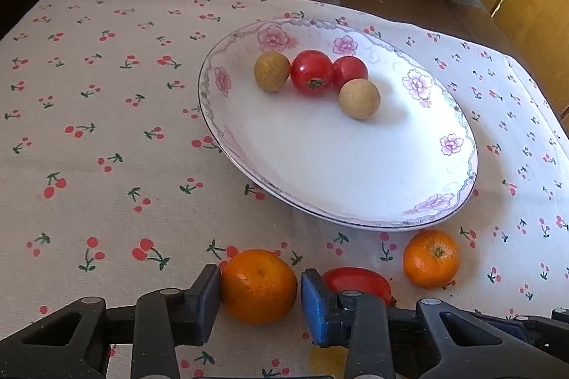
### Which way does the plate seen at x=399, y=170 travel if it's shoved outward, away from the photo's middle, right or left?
right

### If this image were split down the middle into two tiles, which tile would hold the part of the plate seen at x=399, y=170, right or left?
right

